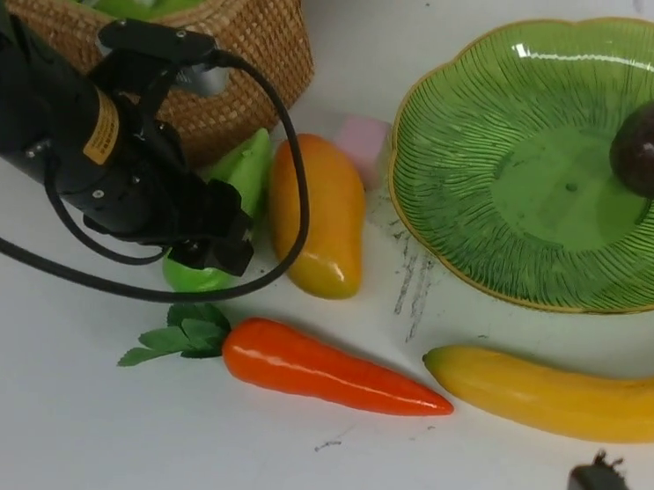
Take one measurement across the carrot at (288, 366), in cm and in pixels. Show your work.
Actual size ≈ 3.9 cm
Endpoints: (284, 392), (296, 329)
Apparent size = √((296 − 284)² + (392 − 329)²) = 64 px
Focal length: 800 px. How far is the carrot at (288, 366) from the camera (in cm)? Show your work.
Depth = focal length × actual size ÷ apparent size = 800 × 3.9 ÷ 64 = 48.8 cm
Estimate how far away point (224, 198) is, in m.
0.468
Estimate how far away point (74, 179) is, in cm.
40.5
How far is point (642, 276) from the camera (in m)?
0.504
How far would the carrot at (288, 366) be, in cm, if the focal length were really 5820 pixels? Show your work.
Depth = focal length × actual size ÷ apparent size = 5820 × 3.9 ÷ 64 = 354.7 cm
